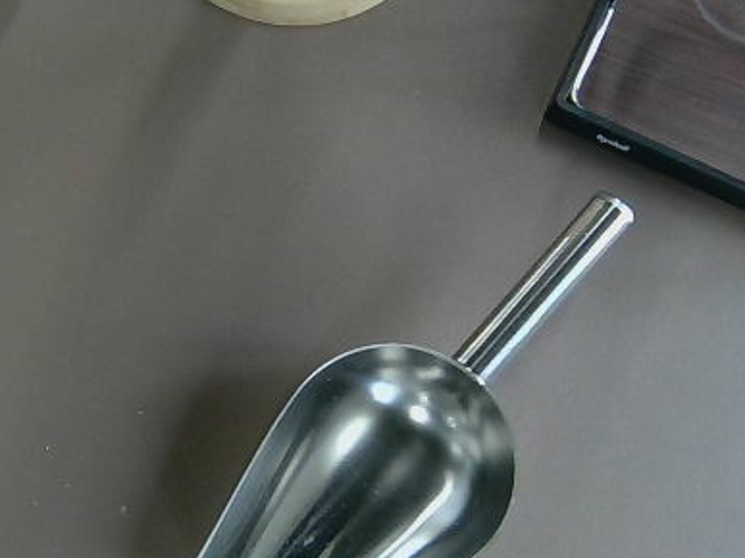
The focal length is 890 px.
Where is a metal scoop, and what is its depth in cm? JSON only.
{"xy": [376, 487], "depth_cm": 37.6}
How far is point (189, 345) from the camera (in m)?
0.405
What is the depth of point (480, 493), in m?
0.361
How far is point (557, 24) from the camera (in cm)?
43.9
